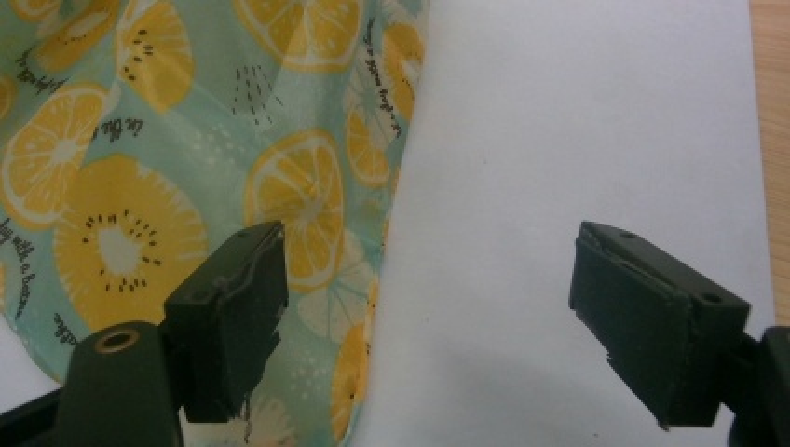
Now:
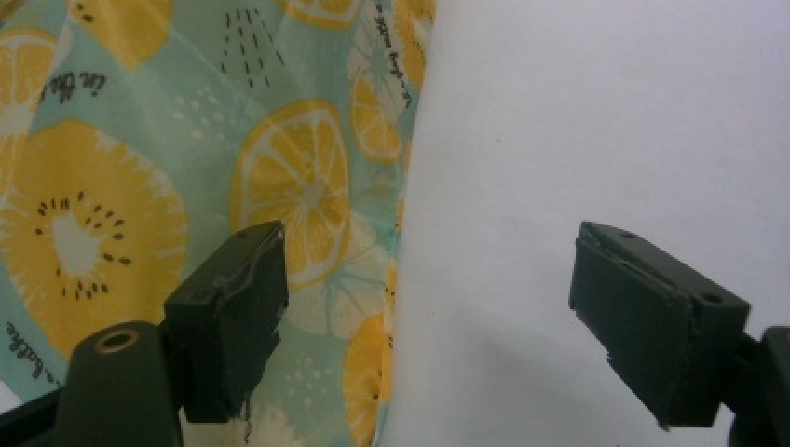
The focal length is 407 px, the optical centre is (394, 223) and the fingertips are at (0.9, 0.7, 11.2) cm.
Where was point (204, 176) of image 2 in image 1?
[219, 194]
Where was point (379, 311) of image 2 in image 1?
[361, 321]
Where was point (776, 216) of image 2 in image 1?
[741, 224]
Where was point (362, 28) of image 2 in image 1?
[355, 70]
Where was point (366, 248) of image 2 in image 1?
[355, 263]
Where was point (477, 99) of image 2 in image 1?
[464, 127]
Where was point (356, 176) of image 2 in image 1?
[350, 196]
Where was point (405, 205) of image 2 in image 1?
[390, 225]
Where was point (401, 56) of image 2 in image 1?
[390, 93]
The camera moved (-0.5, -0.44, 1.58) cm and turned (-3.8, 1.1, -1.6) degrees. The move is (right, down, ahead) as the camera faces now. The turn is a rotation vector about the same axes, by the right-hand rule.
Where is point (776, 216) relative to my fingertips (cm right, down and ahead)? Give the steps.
In image 1: (741, 224)
Lens distortion: small
Corrected for the turn = (741, 224) rotated by (3.8, -1.1, 1.6) degrees = (728, 207)
Shift in x = 728 − 776 = -48 px
Pixels from centre = 728 − 394 = 334 px
Depth = (focal length × move right − pixels from centre × move ahead) ÷ shift = (407 × (-0.5) − 334 × 1.58) ÷ (-48) = (-203.5 − 527.72) ÷ (-48) = -731.22 ÷ (-48) = 15.2 cm
Right of the camera = (x − centre x) × depth ÷ focal length = (776 − 394) × 15.2 ÷ 407 = 14.3 cm
Down from the camera = (y − centre y) × depth ÷ focal length = (216 − 223) × 15.2 ÷ 407 = -0.3 cm
Offset = (right, down, depth) − fingertips = (14.3, -0.3, 15.2) − (0.9, 0.7, 11.2) = (13.4, -1.0, 4.0) cm
Between the fingers? no
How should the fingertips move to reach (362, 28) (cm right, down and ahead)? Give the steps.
In image 1: (355, 70)
Lens distortion: small, but there's too little parallax to triangulate reliably
Estimated depth ≈ 12.6 cm
Right of the camera = (x − centre x) × depth ÷ focal length = (362 − 394) × 12.6 ÷ 407 = -1.0 cm
Down from the camera = (y − centre y) × depth ÷ focal length = (28 − 223) × 12.6 ÷ 407 = -6.0 cm
Offset = (right, down, depth) − fingertips = (-1.0, -6.0, 12.6) − (0.9, 0.7, 11.2) = (-1.9, -6.7, 1.4) cm
Between the fingers? no
